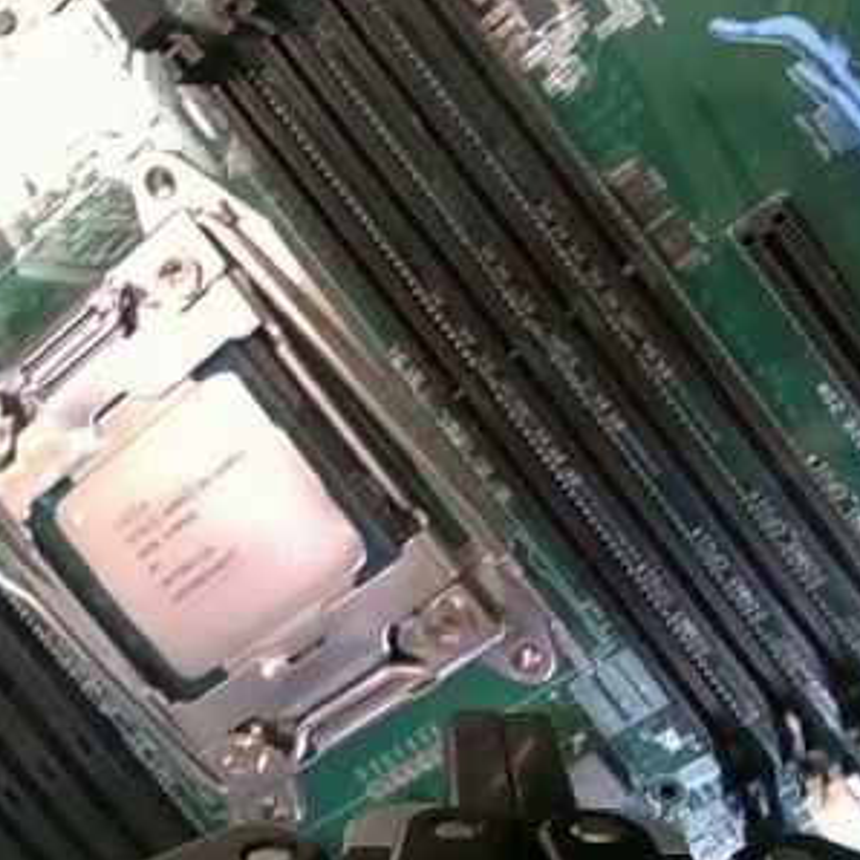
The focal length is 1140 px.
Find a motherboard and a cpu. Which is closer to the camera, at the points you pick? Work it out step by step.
Motherboard: pixel (702, 108), depth ≈ 15.8 cm
Cpu: pixel (206, 532), depth ≈ 18.4 cm
Comparison: 15.8 < 18.4
Closer: motherboard
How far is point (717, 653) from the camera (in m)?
0.174
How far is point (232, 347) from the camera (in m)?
0.178
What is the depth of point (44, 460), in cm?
18.8
